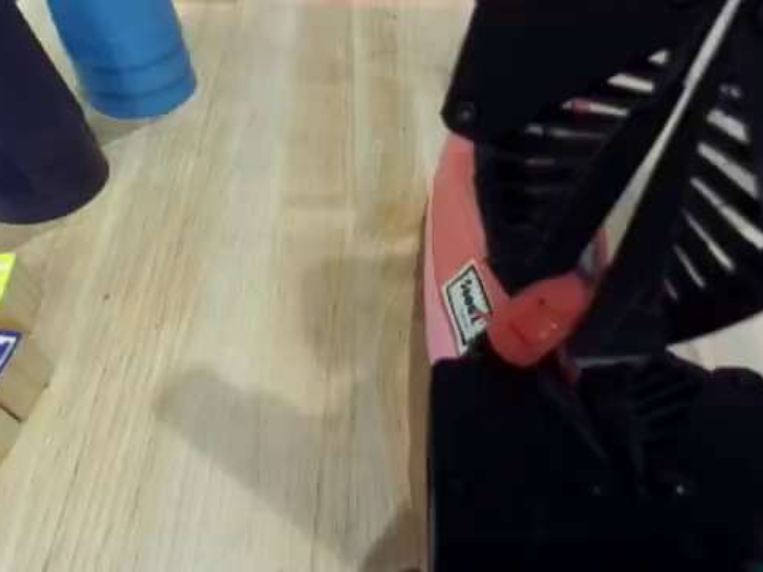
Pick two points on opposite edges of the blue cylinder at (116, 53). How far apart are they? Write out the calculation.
Real size ≈ 6.9 cm
Opposite edges: (74, 67), (180, 32)
Apparent size = sqrt((180 - 74)^2 + (67 - 32)^2) = 112 px
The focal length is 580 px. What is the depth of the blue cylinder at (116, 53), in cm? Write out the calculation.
Depth = focal length * real size / apparent size = 580 * 6.9 / 112 = 35.7 cm
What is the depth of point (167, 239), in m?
0.333
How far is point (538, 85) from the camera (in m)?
0.149
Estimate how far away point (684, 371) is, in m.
0.146
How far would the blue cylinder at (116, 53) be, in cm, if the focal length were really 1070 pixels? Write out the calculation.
Depth = focal length * real size / apparent size = 1070 * 6.9 / 112 = 65.9 cm
